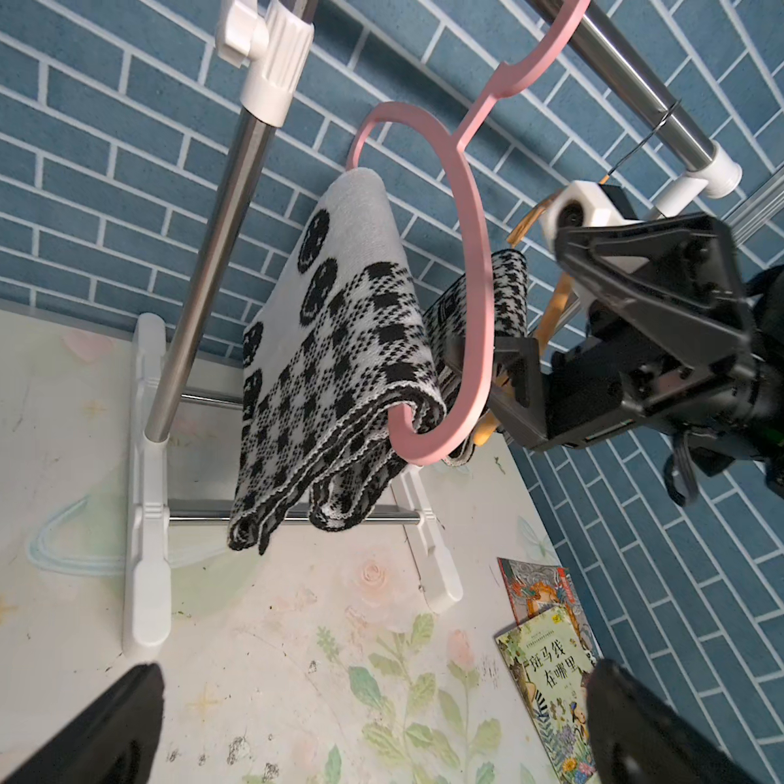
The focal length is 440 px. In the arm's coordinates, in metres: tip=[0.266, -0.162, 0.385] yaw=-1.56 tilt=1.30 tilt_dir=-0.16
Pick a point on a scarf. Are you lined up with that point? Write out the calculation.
Scarf: pixel (337, 325)
Where the gripper would land, going straight down: below the picture
Offset right in the picture ≈ 0.025 m
Offset up in the picture ≈ 0.256 m
Picture right, in the arm's axes = (cos(yaw), sin(yaw)) = (cos(-1.56), sin(-1.56)) = (0.011, -1.000)
Picture up, in the arm's axes = (-sin(yaw), cos(yaw)) = (1.000, 0.011)
Move = offset right * picture right + offset up * picture up = 0.025 * (0.011, -1.000) + 0.256 * (1.000, 0.011) = (0.256, -0.022) m
Goal = tip + move = (0.266, -0.162) + (0.256, -0.022) = (0.522, -0.184) m
Length of the move = sqrt(0.256^2 + (-0.022)^2) = 0.257 m
Lined up (within 0.02 m)? 0.257 >= 0.02, so no
